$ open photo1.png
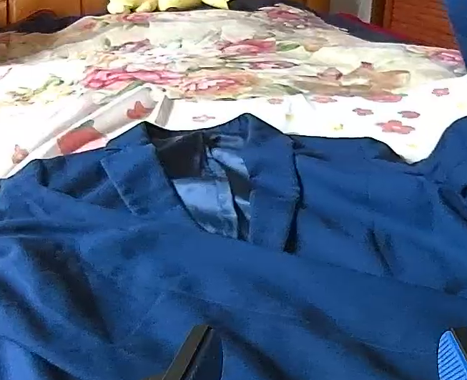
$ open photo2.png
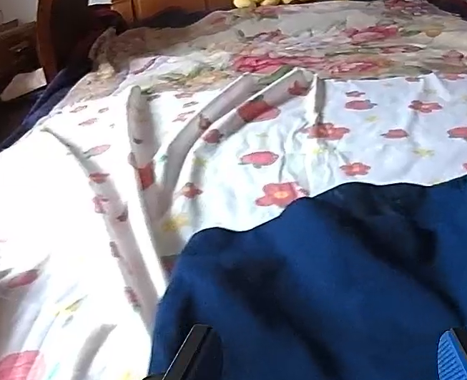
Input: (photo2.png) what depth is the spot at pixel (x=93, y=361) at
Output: 7.2in.
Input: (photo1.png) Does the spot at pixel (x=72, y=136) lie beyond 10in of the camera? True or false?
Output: True.
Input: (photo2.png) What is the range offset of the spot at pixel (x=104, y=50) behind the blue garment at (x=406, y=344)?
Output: 40.9in.
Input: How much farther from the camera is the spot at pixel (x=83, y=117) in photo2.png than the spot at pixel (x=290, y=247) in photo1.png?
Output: 14.4in.
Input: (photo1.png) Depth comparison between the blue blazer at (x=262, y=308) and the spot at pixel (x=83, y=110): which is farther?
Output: The spot at pixel (x=83, y=110).
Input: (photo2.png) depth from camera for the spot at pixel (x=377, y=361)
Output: 5.9in.
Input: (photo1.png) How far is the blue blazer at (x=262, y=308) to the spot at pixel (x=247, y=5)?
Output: 51.6in.
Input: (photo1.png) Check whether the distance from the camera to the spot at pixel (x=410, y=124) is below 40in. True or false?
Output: True.
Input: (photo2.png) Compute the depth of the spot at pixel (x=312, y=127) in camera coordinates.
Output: 16.9in.
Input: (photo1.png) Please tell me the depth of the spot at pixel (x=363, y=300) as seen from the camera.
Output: 8.0in.
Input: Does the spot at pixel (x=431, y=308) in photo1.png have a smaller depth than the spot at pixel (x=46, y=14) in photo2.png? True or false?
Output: True.
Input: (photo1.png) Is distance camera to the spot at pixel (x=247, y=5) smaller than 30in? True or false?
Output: False.
